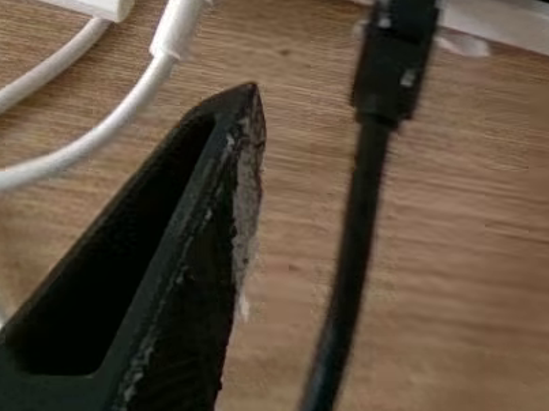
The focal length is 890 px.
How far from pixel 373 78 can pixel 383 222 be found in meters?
0.03

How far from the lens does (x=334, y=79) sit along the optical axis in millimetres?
163

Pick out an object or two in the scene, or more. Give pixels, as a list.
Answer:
- thin white cord (19, 176)

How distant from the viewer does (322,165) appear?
0.522 ft

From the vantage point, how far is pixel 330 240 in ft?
0.51

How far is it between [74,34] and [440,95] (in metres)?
0.07

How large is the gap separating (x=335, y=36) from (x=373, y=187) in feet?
0.12

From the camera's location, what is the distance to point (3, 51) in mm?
161

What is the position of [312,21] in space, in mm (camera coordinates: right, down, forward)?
(7, -34, 166)

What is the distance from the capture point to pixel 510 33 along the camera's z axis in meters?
0.16

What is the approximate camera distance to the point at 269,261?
15.5 cm

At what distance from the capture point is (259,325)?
0.15 m

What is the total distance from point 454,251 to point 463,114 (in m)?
0.03

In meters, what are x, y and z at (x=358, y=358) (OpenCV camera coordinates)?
(0.015, 0.026, 0.152)

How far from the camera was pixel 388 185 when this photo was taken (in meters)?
0.16
